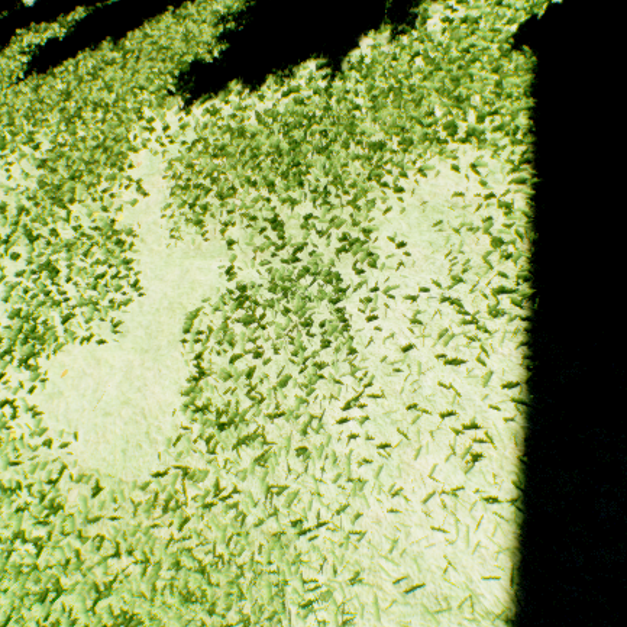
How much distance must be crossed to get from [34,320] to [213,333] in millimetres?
2328

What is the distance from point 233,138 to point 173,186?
896 millimetres

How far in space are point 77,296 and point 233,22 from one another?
5.15 metres

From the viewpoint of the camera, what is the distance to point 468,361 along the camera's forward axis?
3101 millimetres

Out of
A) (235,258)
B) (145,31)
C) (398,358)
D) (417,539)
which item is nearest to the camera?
(417,539)

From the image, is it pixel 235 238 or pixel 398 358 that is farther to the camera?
pixel 235 238

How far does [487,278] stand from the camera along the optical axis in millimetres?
3332

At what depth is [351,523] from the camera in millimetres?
2850

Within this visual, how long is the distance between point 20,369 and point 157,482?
215 centimetres

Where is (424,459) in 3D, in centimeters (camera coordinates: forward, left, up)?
(291, -69, -90)

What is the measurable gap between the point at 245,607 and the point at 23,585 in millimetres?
1790

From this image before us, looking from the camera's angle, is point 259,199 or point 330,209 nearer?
point 330,209

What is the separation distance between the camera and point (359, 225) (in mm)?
3967

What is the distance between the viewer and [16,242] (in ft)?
18.7

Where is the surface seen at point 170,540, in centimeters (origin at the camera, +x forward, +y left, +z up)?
(321, 97, -153)

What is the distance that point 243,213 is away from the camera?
4.54 meters

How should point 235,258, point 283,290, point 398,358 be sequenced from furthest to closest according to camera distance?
point 235,258, point 283,290, point 398,358

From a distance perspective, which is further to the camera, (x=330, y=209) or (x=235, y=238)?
(x=235, y=238)

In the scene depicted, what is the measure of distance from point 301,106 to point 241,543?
4363 mm

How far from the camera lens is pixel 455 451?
288 centimetres

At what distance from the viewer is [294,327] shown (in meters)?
3.71

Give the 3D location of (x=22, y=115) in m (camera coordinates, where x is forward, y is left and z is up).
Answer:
(7.45, 4.78, 3.27)

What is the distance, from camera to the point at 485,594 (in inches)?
98.7
